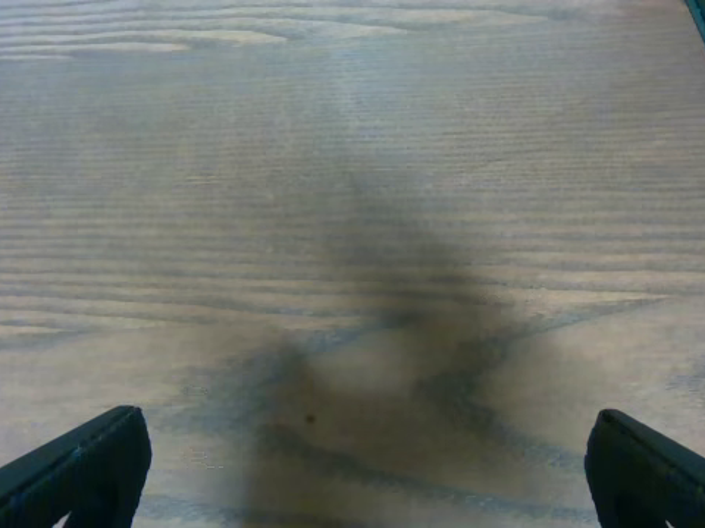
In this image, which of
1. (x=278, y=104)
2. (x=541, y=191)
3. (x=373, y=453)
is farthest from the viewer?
(x=278, y=104)

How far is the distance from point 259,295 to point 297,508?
89mm

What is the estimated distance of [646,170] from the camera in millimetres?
229

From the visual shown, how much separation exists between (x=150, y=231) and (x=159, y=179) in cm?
3.1

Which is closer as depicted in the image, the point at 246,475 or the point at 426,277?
the point at 246,475

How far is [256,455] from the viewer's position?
0.19 metres

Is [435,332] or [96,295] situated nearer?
[435,332]

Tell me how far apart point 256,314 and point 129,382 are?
0.06 metres

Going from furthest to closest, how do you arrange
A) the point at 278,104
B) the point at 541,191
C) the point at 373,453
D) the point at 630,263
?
the point at 278,104 → the point at 541,191 → the point at 630,263 → the point at 373,453

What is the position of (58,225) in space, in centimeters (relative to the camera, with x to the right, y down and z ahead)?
(-14.9, -2.0, 24.2)

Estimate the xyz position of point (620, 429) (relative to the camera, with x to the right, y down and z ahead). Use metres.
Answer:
(0.047, 0.029, 0.082)

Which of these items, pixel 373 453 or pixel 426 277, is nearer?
pixel 373 453

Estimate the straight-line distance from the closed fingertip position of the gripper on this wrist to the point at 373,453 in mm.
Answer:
96

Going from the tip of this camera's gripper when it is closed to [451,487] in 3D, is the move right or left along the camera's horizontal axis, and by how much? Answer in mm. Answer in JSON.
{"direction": "right", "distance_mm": 35}

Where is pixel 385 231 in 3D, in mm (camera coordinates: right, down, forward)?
(16, -16, 226)

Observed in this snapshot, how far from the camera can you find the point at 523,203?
0.23 metres

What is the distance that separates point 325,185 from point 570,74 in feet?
0.50

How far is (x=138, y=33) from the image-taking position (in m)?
0.30

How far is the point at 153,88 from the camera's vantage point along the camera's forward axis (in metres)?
0.28

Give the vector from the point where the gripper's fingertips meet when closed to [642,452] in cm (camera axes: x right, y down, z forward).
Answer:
(4.5, -0.3, -2.1)

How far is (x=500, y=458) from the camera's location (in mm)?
178

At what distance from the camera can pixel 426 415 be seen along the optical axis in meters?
0.19

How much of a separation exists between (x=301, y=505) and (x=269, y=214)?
0.13 meters

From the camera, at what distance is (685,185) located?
22.4 centimetres

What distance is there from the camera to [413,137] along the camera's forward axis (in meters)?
0.25

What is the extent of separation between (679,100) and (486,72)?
0.10 m

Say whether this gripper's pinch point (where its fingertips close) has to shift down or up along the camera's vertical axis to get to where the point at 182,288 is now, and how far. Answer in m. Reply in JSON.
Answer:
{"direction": "up", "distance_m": 0.023}
